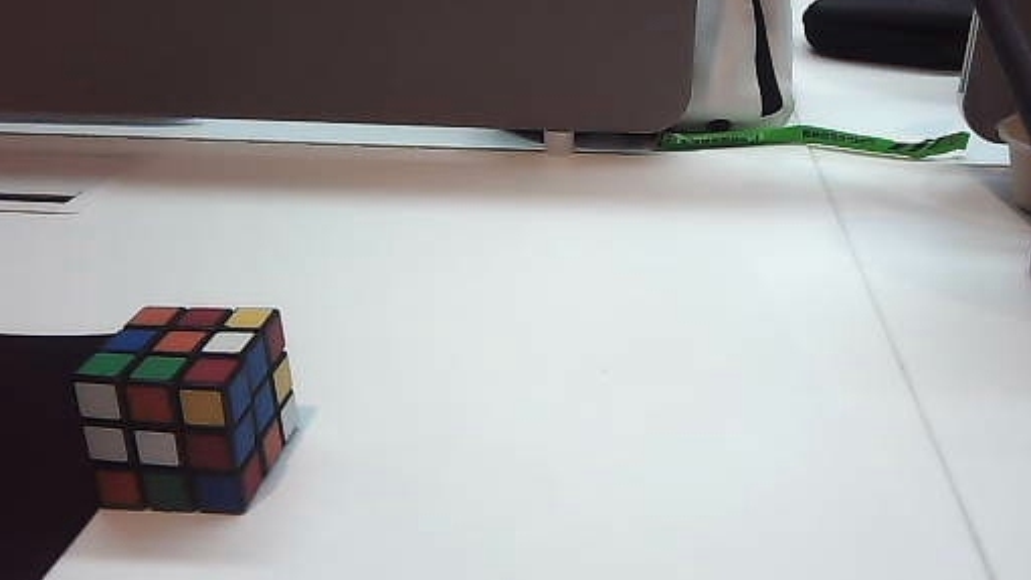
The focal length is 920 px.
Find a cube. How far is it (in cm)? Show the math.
Position in the image: (186, 409)
Opposite edges: (77, 407), (295, 411)
Span in the image = √((295 − 77)² + (411 − 407)²) = 218 px
Real span ≈ 8.2 cm
Depth = focal length × real span / span in the image = 920 × 8.2 / 218 = 34.6 cm
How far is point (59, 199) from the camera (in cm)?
63.1
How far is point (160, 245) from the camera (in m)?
0.566
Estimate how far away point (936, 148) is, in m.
0.731
